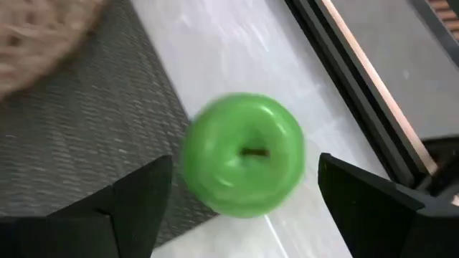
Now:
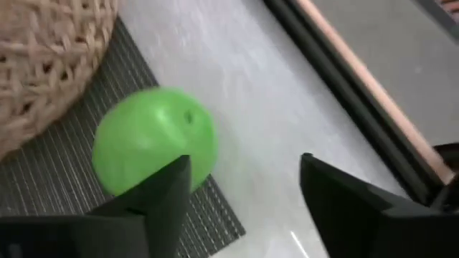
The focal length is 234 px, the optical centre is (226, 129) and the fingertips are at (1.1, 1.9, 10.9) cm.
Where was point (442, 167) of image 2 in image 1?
[428, 158]
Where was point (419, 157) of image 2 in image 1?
[410, 148]
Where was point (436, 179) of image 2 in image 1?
[421, 168]
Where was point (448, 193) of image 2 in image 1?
[431, 181]
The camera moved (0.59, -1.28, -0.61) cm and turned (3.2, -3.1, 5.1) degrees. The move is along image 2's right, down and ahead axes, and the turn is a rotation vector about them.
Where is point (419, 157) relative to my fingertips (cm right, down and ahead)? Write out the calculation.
Same point in image 1: (410, 148)
Lens distortion: small
Corrected for the turn = (410, 148) rotated by (-3.2, 3.1, -5.1) degrees = (434, 145)
Disparity in x = 434 − 419 = 15 px
Pixels from centre = 434 − 226 = 208 px
Depth = (focal length × move right − pixels from centre × move ahead) ÷ disparity = (234 × 0.59 − 208 × (-0.61)) ÷ 15 = (138.06 − (-126.88)) ÷ 15 = 264.94 ÷ 15 = 17.7 cm
Right of the camera ≈ 14.8 cm
Down from the camera ≈ 2.2 cm
Offset = (right, down, depth) − fingertips = (14.8, 2.2, 17.7) − (1.1, 1.9, 10.9) = (13.7, 0.3, 6.8) cm
Between the fingers? no
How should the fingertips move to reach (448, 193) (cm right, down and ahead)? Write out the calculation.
Same point in image 1: (431, 181)
Lens distortion: small
Corrected for the turn = (431, 181) rotated by (-3.2, 3.1, -5.1) degrees = (462, 178)
Disparity in y = 178 − 193 = -15 px
Pixels from centre = 178 − 129 = 49 px
Depth = (focal length × move down − pixels from centre × move ahead) ÷ disparity = (234 × (-1.28) − 49 × (-0.61)) ÷ (-15) = (-299.52 − (-29.89)) ÷ (-15) = -269.63 ÷ (-15) = 18.0 cm
Right of the camera ≈ 17.3 cm
Down from the camera ≈ 5.0 cm
Offset = (right, down, depth) − fingertips = (17.3, 5.0, 18.0) − (1.1, 1.9, 10.9) = (16.2, 3.1, 7.1) cm
Between the fingers? no
